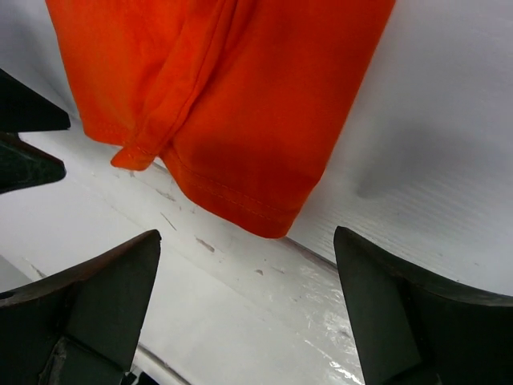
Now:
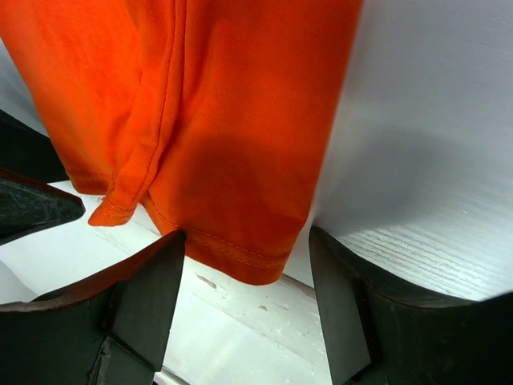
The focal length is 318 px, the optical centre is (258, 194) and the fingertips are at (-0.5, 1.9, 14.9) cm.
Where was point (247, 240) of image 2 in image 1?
[263, 194]
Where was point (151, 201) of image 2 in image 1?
[172, 151]
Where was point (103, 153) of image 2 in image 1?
[128, 100]
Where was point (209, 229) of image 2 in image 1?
[227, 181]
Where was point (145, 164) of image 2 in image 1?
[177, 110]
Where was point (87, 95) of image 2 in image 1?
[124, 39]
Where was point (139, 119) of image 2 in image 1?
[176, 65]
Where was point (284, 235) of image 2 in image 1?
[298, 191]
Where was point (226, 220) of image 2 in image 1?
[245, 173]
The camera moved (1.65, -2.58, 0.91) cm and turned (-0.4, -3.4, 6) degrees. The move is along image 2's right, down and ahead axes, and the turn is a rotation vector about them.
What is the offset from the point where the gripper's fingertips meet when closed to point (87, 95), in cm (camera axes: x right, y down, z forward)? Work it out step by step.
In image 1: (124, 39)
Lens distortion: small
Corrected for the turn = (124, 39) rotated by (0.4, 3.4, -6) degrees = (130, 54)
Disparity in x = 130 - 87 = 43 px
Pixels from centre = 130 - 258 = -128 px
Depth = (focal length * move right - pixels from centre * move ahead) / disparity = (318 * 1.65 - (-128) * 0.91) / 43 = (524.7 - (-116.48)) / 43 = 641.18 / 43 = 14.9 cm
Right of the camera = (x - centre x) * depth / focal length = (87 - 258) * 14.9 / 318 = -8.0 cm
Down from the camera = (y - centre y) * depth / focal length = (95 - 194) * 14.9 / 318 = -4.6 cm
From the fingertips = (right, down, depth) - fingertips = (-8.0, -4.6, 14.9) - (-0.5, 1.9, 14.9) = (-7.5, -6.5, 0.0) cm
Between the fingers? no
